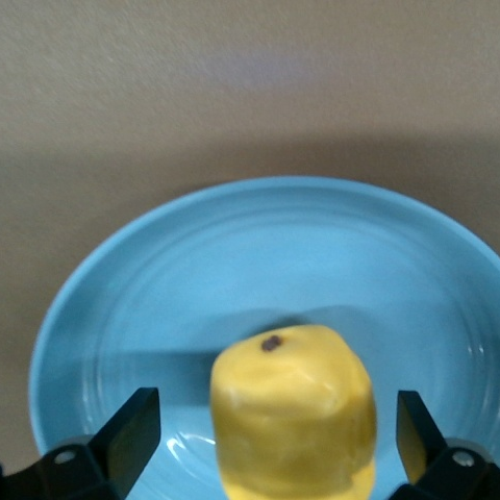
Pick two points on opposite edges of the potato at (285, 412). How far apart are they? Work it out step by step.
Actual span ≈ 6.0 cm
Edge pixels: (211, 412), (375, 412)
Apparent span = 375 - 211 = 164 px
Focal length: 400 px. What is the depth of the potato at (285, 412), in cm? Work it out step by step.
Depth = focal length × actual span / apparent span = 400 × 6.0 / 164 = 14.6 cm
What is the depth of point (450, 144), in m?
0.148
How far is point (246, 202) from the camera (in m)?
0.138
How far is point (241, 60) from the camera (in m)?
0.136
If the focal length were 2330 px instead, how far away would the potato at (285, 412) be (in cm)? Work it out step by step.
Depth = focal length × actual span / apparent span = 2330 × 6.0 / 164 = 85.2 cm
